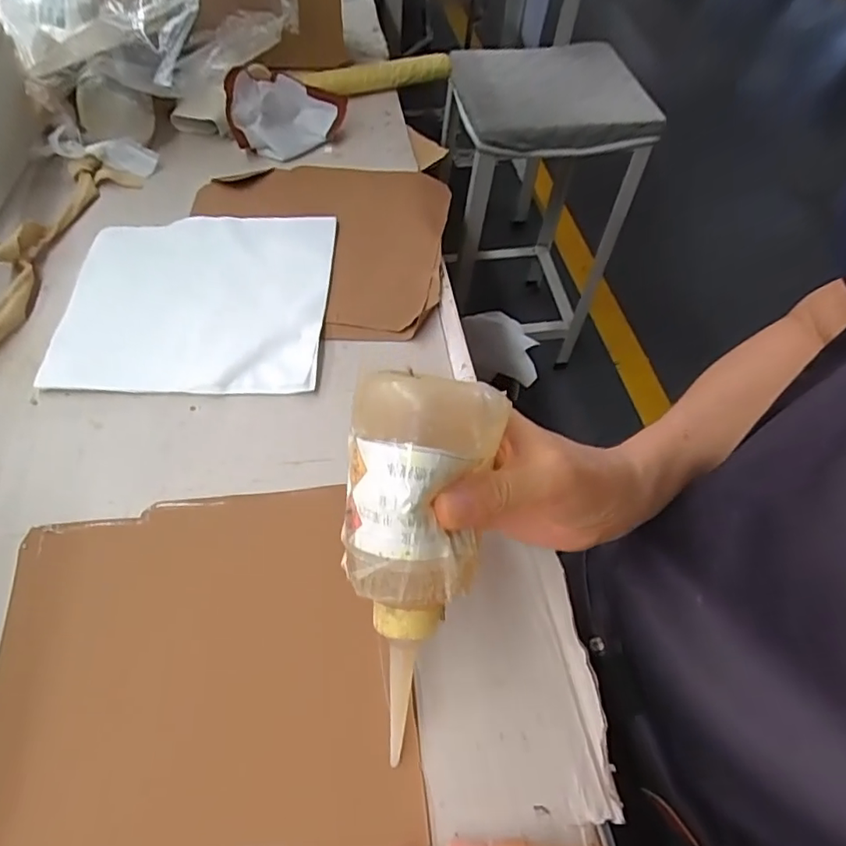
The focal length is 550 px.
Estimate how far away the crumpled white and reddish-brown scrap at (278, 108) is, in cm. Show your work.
Opposite edges: (225, 113), (346, 113)
Physical size ≈ 11.6 cm
Apparent size = 346 - 225 = 121 px
Depth = focal length · physical size / apparent size = 550 · 11.6 / 121 = 52.7 cm
